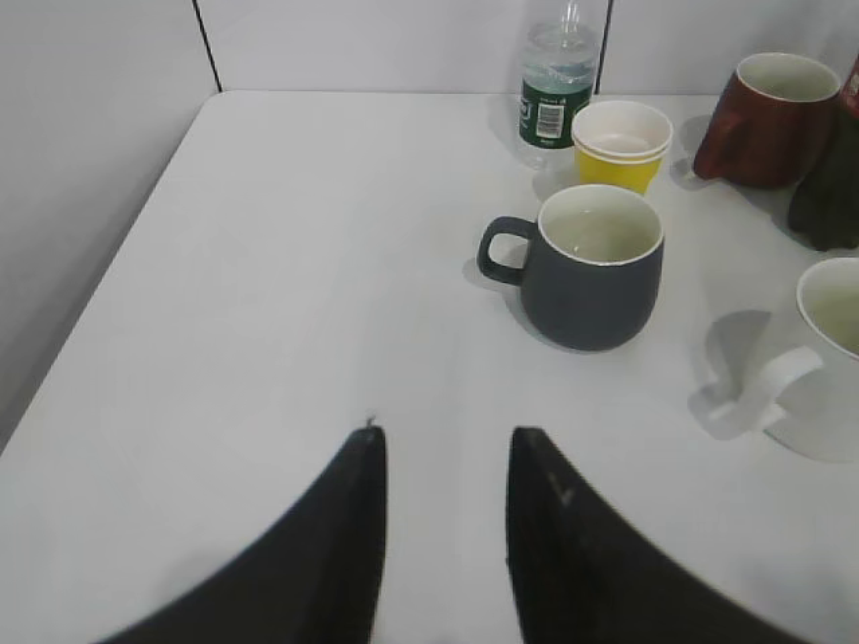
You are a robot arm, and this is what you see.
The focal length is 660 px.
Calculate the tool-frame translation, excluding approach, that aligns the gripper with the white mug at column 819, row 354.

To center the white mug at column 819, row 354 on the tool axis, the gripper moves 20.0 cm to the right and 7.6 cm down.

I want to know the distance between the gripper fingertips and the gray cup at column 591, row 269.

The distance from the fingertips to the gray cup at column 591, row 269 is 28.3 cm.

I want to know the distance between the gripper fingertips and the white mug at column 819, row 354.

The distance from the fingertips to the white mug at column 819, row 354 is 30.5 cm.

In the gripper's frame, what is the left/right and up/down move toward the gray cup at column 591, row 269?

To line the gripper up with the gray cup at column 591, row 269 in its own frame, it should move 8.9 cm to the right and 4.5 cm down.

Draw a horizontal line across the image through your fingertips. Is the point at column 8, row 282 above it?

Yes.

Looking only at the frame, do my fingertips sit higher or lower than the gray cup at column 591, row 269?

In the frame, the fingertips appear lower than the gray cup at column 591, row 269.

